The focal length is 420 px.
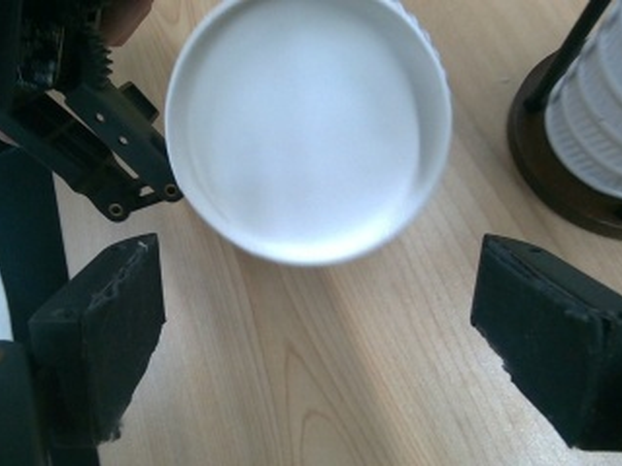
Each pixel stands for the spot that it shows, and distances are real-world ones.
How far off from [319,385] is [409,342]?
0.146 feet

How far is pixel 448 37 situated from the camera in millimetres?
244

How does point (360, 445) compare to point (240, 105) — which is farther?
point (360, 445)

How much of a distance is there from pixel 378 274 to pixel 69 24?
15.7cm

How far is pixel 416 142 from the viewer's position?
0.13 metres

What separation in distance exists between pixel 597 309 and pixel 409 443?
0.14 m

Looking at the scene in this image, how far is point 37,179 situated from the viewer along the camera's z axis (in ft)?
1.00

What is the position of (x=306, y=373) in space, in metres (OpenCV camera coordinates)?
(-0.002, 0.064, 0.192)

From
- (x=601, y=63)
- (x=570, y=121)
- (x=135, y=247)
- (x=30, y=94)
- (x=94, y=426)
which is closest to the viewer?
(x=94, y=426)

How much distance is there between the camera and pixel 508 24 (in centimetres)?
24.3

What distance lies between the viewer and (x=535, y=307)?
0.256 feet

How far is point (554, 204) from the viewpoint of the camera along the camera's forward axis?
20.2 centimetres

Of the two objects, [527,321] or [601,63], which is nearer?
[527,321]

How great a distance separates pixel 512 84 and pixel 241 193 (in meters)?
0.17

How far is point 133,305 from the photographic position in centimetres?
7.6

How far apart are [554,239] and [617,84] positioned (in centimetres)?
7.1

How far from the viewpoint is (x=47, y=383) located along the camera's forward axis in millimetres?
60

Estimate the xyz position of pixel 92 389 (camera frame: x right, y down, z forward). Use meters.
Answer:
(-0.033, 0.024, 0.062)

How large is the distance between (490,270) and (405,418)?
0.12m

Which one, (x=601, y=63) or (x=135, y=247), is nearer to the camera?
(x=135, y=247)

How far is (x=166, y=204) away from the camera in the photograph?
0.23m

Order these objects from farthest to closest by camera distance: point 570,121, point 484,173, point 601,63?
point 484,173 > point 570,121 > point 601,63

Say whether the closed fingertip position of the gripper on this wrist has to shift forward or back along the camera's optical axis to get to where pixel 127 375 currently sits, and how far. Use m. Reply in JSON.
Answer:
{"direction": "back", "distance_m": 0.040}

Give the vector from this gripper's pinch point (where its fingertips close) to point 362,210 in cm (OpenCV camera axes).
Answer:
(1.6, -1.6, 2.5)

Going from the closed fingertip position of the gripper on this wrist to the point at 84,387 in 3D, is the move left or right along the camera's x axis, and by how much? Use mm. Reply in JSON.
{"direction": "left", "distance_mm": 35}

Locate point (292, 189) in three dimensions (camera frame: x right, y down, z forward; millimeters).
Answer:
(-6, -14, 138)

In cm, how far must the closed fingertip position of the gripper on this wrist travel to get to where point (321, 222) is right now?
2.8
